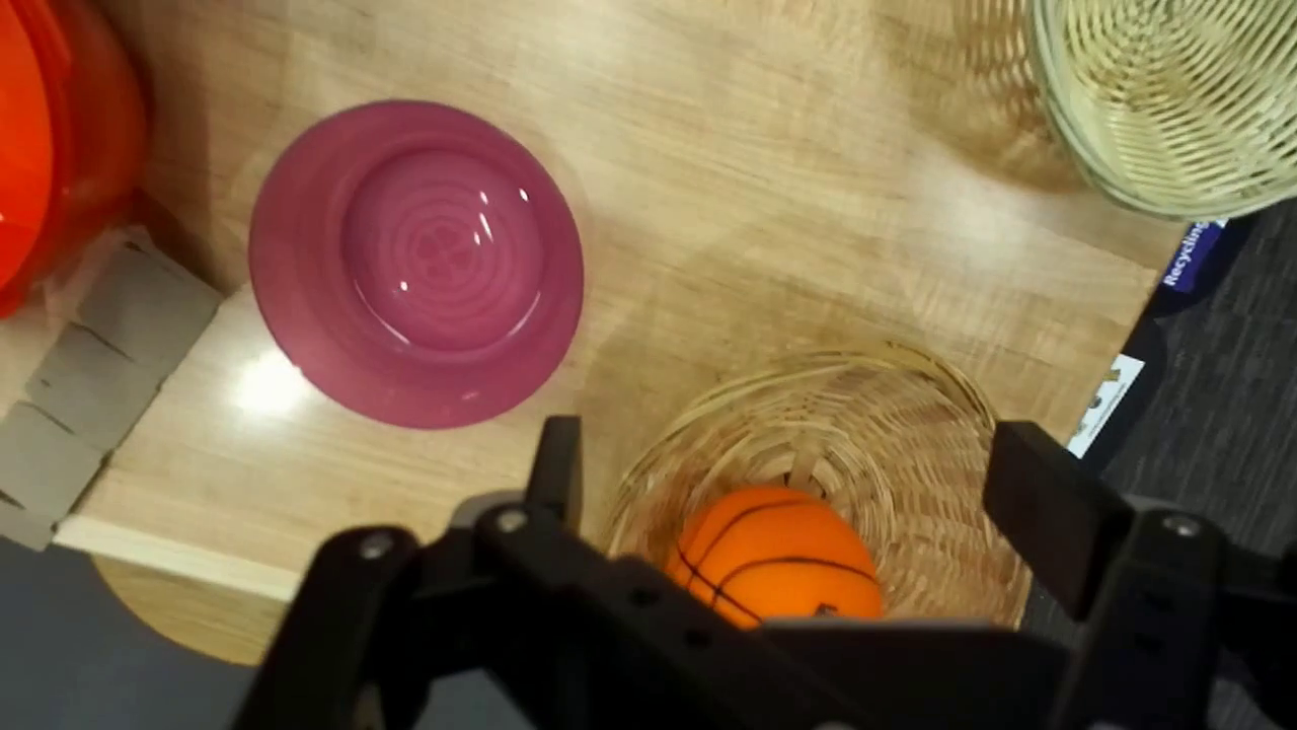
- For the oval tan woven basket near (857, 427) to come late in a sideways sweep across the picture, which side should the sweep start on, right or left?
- Left
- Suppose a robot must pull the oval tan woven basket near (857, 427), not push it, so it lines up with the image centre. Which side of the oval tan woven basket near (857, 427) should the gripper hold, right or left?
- Left
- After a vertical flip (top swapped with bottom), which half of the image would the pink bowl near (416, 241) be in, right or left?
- Left
